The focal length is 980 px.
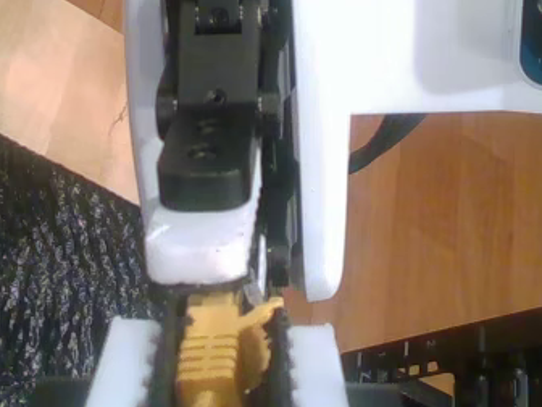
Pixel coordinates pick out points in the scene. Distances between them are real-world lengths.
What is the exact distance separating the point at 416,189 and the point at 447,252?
0.155m

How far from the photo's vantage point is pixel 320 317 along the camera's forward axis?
6.281ft

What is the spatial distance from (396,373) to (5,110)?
0.331 meters

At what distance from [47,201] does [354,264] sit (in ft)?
4.831

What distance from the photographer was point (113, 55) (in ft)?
2.470

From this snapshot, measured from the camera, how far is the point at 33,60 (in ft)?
2.317

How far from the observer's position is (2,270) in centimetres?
53.8

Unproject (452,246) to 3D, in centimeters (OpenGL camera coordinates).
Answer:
(40.5, -9.4, -223.4)

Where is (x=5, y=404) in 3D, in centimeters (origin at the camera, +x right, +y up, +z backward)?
(-13.9, -10.5, -52.2)

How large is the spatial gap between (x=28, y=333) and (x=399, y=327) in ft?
5.151

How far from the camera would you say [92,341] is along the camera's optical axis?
1.853 feet

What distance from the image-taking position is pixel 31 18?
2.346 feet

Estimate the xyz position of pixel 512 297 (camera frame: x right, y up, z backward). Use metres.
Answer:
(0.558, -0.217, -2.338)

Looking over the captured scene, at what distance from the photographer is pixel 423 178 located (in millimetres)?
2231

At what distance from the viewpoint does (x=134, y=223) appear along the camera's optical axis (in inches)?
23.86

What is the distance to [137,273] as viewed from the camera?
598mm
